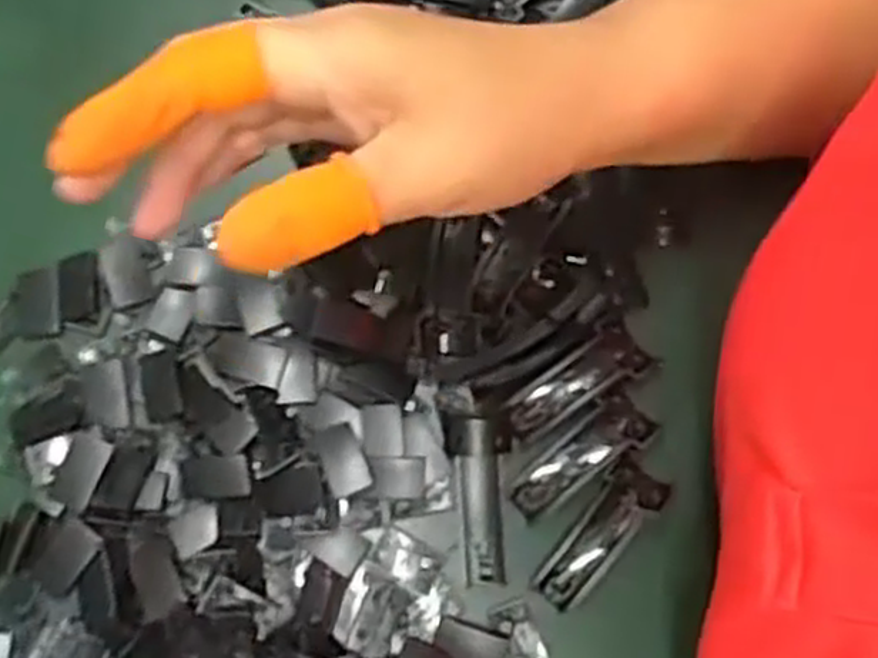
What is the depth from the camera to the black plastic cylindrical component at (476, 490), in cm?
37.5
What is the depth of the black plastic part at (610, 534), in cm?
37.2
